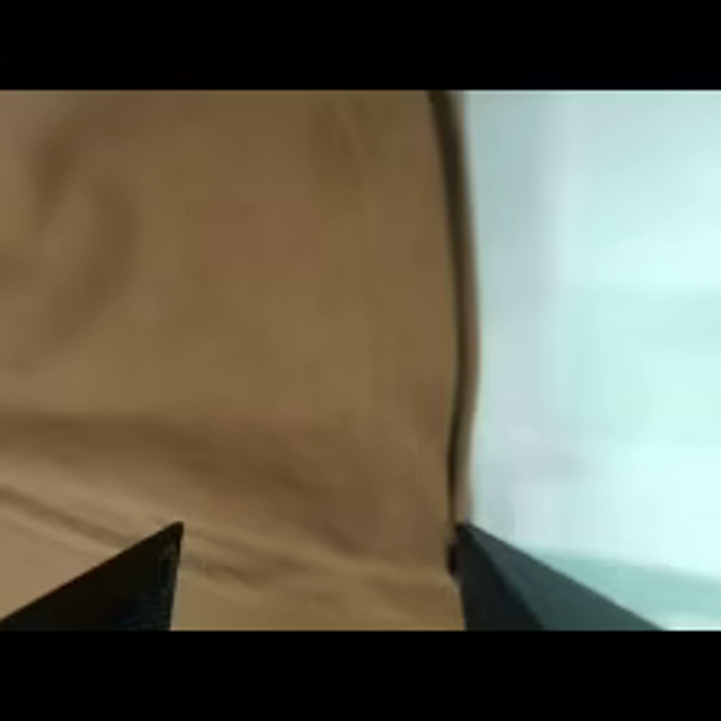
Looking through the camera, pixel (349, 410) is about 21.8 centimeters away.
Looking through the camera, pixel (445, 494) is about 22.0 centimeters away.
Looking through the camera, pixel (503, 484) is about 20.9 centimeters away.
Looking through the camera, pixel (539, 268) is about 17.1 centimeters away.
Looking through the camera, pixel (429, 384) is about 20.1 centimeters away.
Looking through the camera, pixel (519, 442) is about 19.9 centimeters away.
